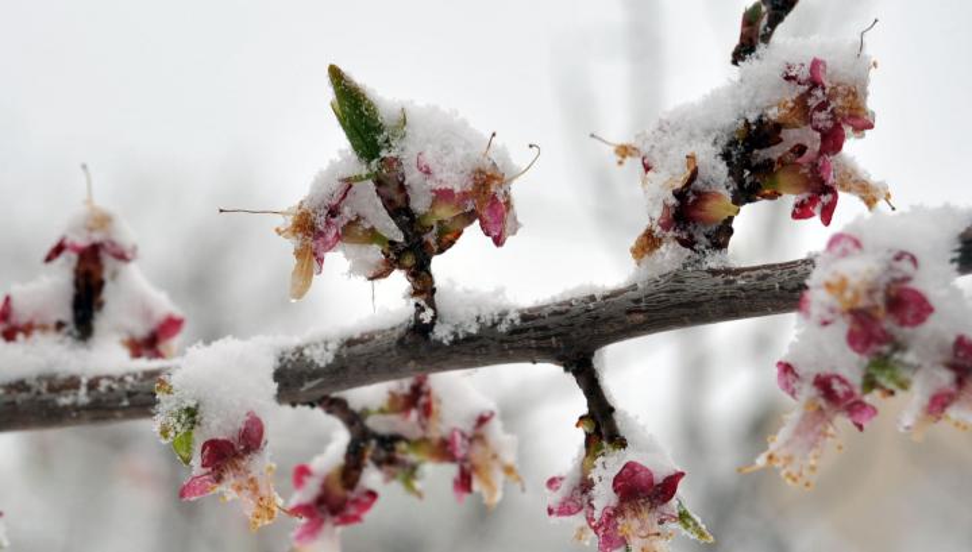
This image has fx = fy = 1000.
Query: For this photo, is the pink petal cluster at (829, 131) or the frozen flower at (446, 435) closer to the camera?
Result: The nearer one is the pink petal cluster.
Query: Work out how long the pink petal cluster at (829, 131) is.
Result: Best guess, 0.023 metres.
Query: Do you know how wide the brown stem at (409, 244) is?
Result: 0.006 metres
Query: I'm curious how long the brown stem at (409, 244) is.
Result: It's 0.026 metres long.
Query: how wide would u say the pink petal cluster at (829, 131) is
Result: 0.014 metres wide.
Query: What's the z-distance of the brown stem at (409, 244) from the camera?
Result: I'd say 0.147 metres.
